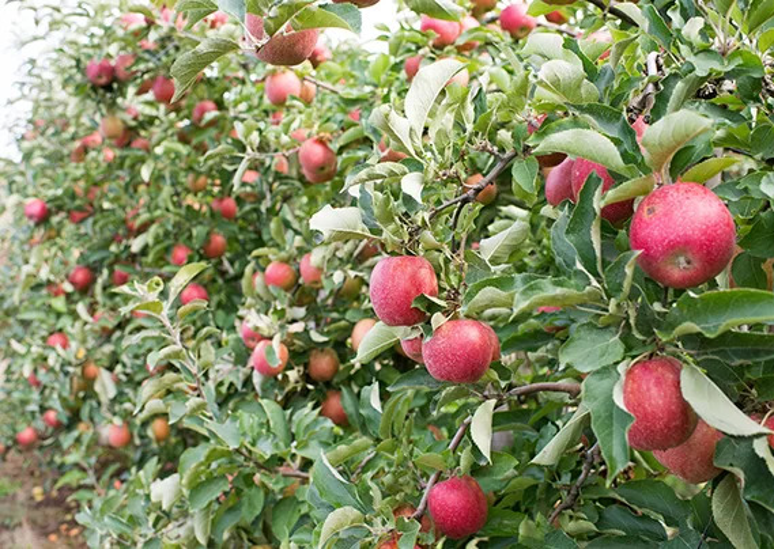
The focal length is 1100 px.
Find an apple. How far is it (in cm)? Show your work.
Position in the image: (683, 235)
Opposite edges: (650, 193), (714, 276)
Size in pixels = √((714 - 650)² + (276 - 193)²) = 105 px
Physical size ≈ 7.4 cm
Distance from the camera = focal length × physical size / size in pixels = 1100 × 7.4 / 105 = 77.5 cm
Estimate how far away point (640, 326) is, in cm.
81.0
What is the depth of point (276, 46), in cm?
93.3
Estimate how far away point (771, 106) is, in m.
0.964
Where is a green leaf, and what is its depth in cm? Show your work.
Position in the image: (672, 136)
Opposite edges: (645, 156), (702, 116)
Size in pixels = √((702 - 645)² + (156 - 116)²) = 70 px
Physical size ≈ 4.9 cm
Distance from the camera = focal length × physical size / size in pixels = 1100 × 4.9 / 70 = 77.0 cm
